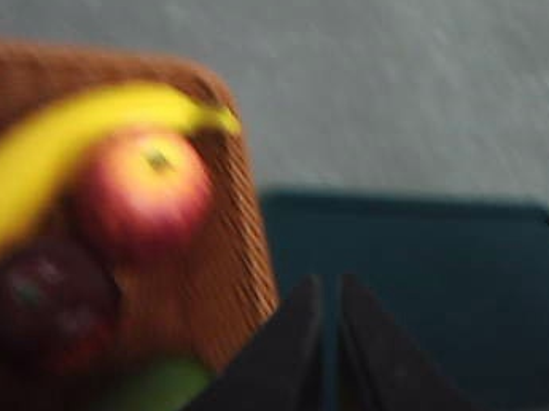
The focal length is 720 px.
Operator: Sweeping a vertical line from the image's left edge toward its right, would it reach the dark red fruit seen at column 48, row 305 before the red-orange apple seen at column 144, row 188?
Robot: yes
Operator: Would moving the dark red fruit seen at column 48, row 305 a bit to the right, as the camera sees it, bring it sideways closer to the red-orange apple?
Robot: yes
